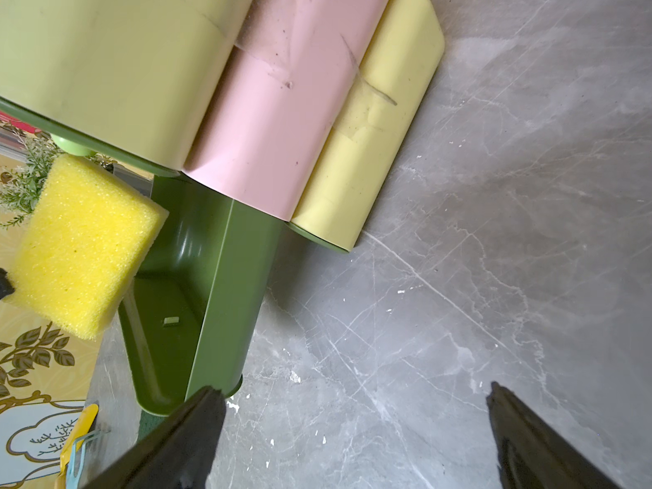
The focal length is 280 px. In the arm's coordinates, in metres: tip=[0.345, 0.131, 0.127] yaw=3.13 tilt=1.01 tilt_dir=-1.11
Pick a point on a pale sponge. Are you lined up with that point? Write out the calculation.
Pale sponge: at (94, 226)
Going straight down, the gripper lands at: (456, 385)
Offset right in the image ≈ -0.172 m
Offset up in the image ≈ 0.090 m
Image right, in the arm's axes = (cos(yaw), sin(yaw)) = (cos(3.13), sin(3.13)) = (-1.000, 0.012)
Image up, in the arm's axes = (-sin(yaw), cos(yaw)) = (-0.012, -1.000)
Move = offset right × image right + offset up × image up = -0.172 × (-1.000, 0.012) + 0.090 × (-0.012, -1.000) = (0.171, -0.092) m
New position = tip + move = (0.345, 0.131) + (0.171, -0.092) = (0.516, 0.039) m
Length of the move = √(0.171² + (-0.092)²) = 0.194 m
Lined up (within 0.02 m)? 0.194 ≥ 0.02, so no
